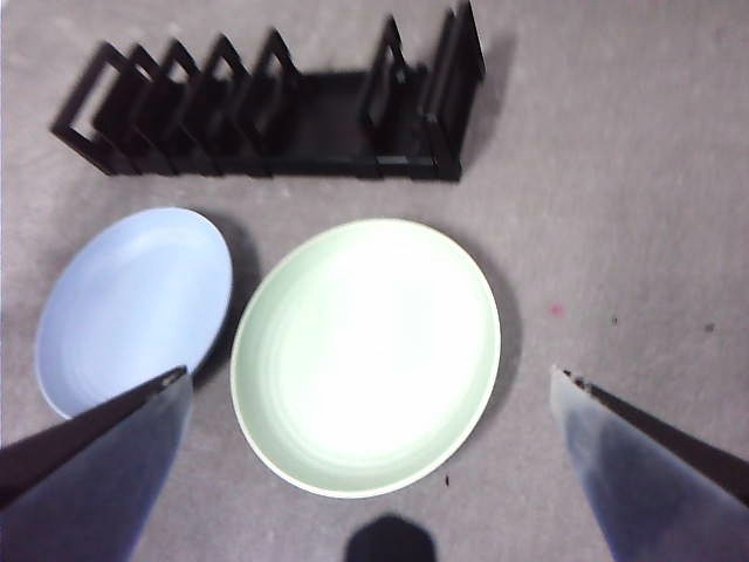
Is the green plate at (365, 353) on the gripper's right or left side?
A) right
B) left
B
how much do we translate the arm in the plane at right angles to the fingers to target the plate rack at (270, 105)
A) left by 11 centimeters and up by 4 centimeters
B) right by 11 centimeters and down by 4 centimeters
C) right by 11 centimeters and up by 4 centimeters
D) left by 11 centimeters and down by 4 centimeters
A
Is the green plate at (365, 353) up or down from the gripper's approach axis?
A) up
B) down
B
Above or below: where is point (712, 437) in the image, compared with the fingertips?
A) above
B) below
B
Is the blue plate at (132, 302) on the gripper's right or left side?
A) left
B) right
A
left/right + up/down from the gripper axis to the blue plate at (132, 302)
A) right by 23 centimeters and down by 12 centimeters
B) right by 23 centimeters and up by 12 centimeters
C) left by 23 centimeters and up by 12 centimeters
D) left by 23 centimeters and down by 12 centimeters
D
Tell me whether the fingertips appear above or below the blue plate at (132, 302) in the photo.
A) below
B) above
A
